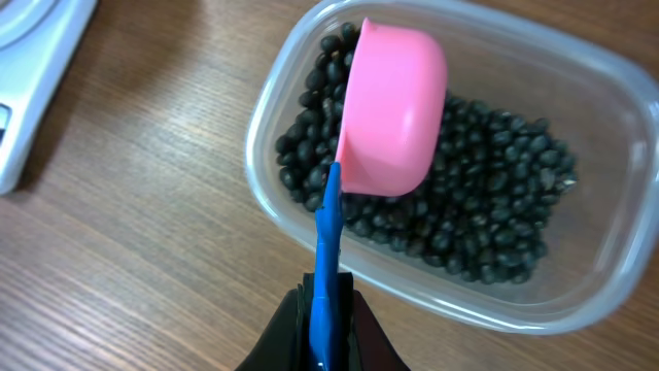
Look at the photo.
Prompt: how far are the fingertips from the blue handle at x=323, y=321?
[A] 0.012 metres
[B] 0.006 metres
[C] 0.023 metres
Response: [C]

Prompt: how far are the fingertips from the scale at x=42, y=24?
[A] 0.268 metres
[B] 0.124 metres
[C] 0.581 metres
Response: [A]

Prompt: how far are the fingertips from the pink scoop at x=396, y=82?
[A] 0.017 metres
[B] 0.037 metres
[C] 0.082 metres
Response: [C]

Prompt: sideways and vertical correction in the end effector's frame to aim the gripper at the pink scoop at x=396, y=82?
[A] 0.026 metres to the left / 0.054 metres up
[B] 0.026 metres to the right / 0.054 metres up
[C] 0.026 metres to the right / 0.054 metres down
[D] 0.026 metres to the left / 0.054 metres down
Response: [B]

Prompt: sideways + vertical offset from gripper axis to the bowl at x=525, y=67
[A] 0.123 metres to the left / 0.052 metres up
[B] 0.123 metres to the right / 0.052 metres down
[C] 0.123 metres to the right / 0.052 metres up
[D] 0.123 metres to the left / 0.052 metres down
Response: [C]

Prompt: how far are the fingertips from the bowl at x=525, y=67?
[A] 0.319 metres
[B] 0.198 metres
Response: [B]

